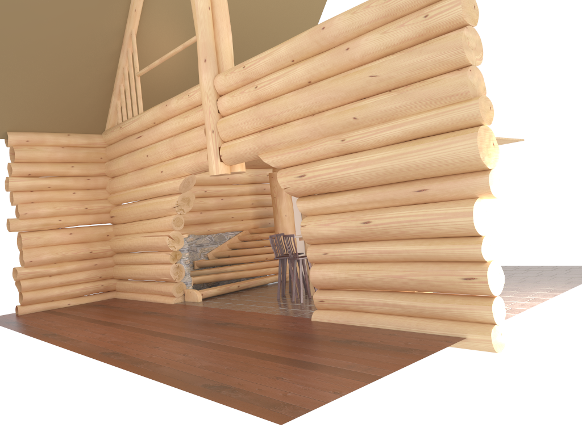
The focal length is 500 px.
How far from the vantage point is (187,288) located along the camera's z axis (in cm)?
1152

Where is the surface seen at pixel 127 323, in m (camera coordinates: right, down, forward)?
(-3.00, 1.95, 9.26)

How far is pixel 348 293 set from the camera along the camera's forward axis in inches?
293

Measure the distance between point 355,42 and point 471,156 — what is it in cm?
246

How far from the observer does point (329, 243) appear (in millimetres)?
7744

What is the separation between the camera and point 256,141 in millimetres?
8684

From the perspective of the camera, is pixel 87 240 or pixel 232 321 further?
pixel 87 240

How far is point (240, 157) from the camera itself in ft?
30.0

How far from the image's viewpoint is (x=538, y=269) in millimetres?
10782

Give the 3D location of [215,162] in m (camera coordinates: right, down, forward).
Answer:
(-1.44, -1.06, 9.55)

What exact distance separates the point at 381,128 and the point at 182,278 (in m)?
6.39

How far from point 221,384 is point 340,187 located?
3.45 m

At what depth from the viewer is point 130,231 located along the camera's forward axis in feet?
42.1

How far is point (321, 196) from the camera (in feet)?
25.7

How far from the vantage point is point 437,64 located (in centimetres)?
611

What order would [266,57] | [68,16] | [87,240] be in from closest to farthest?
[266,57]
[68,16]
[87,240]

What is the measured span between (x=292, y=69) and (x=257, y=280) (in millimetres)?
6007

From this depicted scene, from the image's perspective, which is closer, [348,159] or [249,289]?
[348,159]

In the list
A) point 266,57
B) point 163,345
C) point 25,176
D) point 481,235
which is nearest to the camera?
point 481,235

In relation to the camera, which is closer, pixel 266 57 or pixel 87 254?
pixel 266 57

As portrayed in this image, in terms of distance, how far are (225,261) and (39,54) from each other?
6.51 meters

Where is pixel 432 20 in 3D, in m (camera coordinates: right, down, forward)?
(1.72, -2.41, 6.14)

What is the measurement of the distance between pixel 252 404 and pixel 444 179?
3.57 meters
